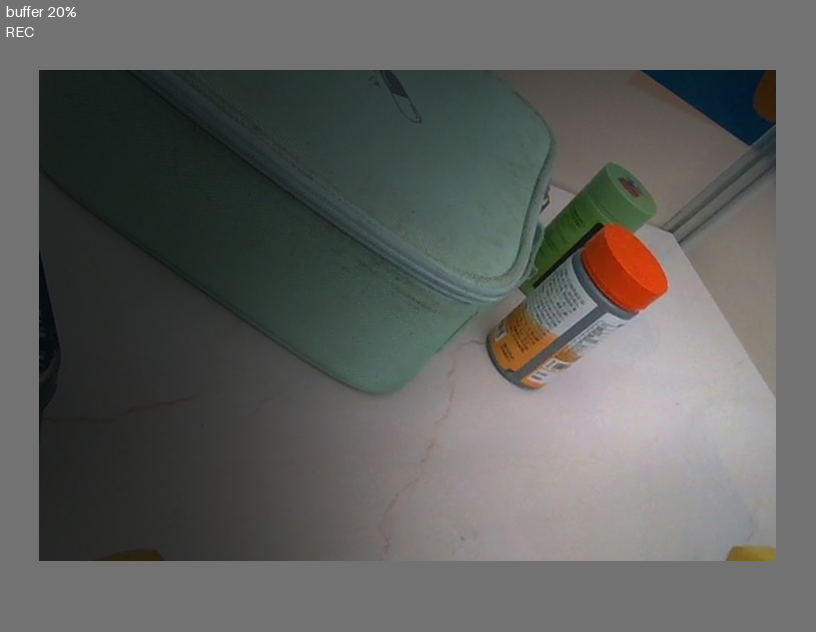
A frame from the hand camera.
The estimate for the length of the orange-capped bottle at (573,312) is 11.5 centimeters.
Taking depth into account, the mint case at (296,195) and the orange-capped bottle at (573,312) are 17.2 centimeters apart.
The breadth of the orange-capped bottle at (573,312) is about 4.9 centimeters.
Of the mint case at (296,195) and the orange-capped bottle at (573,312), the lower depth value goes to the mint case.
